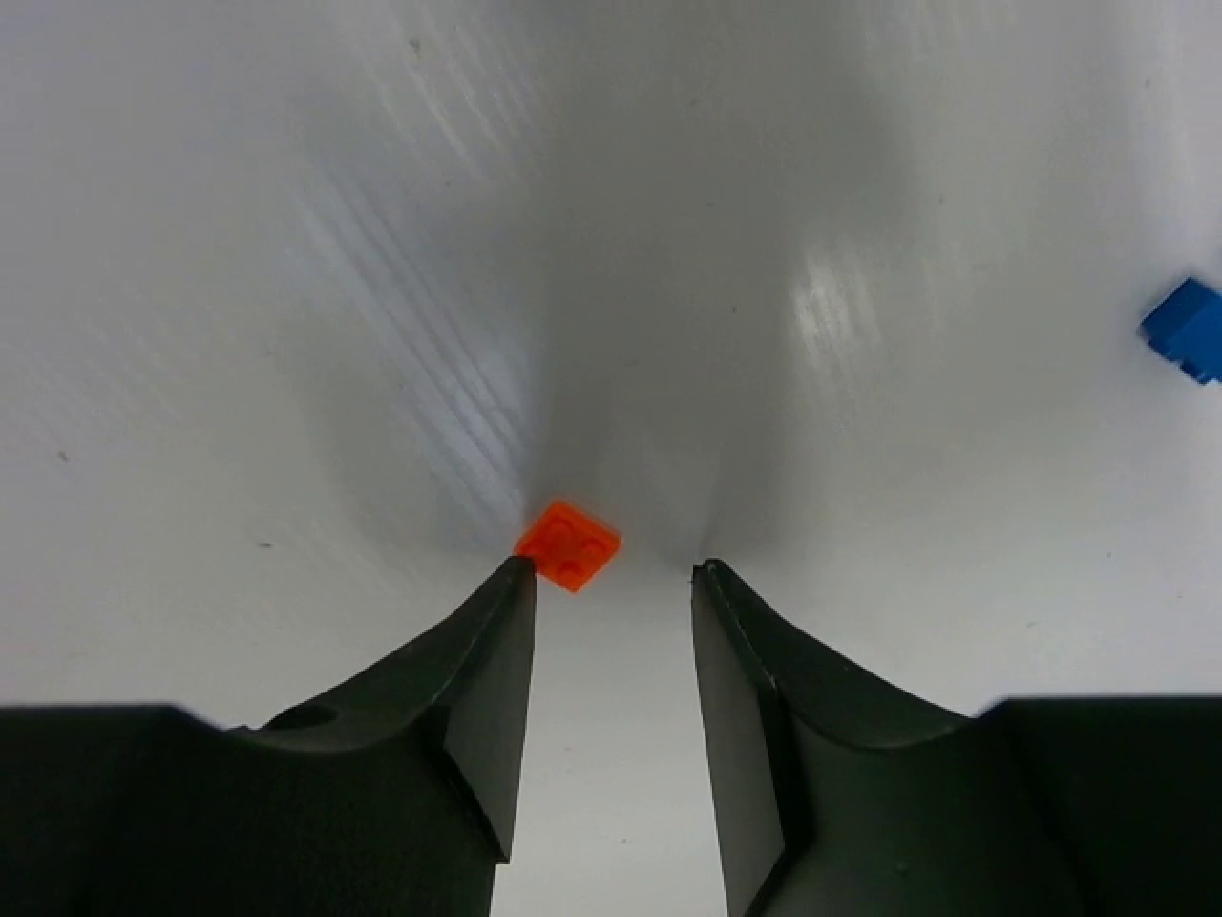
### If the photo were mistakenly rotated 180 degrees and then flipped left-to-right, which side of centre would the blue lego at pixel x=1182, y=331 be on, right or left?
right

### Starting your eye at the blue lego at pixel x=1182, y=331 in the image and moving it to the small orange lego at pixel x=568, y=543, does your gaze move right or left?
left

